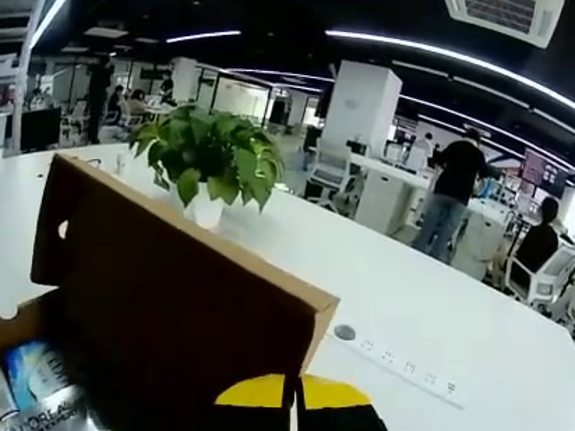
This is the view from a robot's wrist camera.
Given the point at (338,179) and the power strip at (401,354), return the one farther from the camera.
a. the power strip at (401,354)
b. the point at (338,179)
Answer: b
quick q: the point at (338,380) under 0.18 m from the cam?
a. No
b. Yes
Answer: a
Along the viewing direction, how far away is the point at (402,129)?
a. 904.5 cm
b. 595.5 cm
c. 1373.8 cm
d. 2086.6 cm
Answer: b
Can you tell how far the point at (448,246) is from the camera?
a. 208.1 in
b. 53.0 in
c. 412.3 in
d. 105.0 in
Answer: d
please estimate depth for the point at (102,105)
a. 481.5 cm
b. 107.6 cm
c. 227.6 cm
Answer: a
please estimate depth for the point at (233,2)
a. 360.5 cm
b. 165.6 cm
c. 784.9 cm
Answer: a
